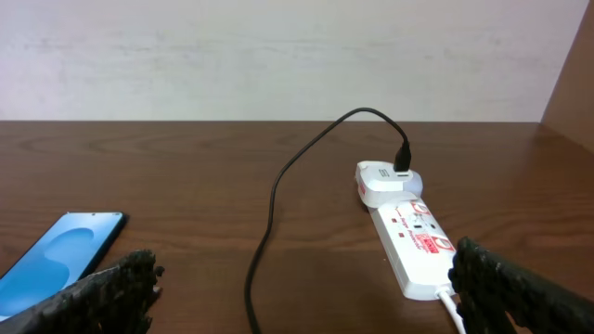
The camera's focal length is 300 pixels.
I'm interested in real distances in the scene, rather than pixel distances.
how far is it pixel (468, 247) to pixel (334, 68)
51.6 cm
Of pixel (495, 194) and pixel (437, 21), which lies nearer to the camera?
pixel (495, 194)
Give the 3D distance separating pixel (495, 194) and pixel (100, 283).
46.9 cm
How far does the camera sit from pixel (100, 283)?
7.4 cm
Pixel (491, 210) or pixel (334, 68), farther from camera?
pixel (334, 68)
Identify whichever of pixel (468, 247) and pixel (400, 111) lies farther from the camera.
pixel (400, 111)
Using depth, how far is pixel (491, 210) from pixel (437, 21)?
34.0 cm
